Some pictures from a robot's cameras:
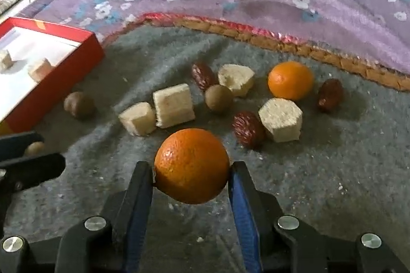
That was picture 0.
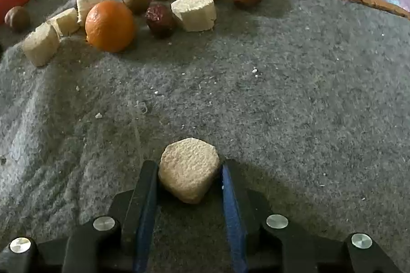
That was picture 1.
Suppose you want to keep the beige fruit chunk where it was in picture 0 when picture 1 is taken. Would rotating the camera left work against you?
no
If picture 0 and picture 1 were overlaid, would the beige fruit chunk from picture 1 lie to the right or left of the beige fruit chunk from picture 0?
left
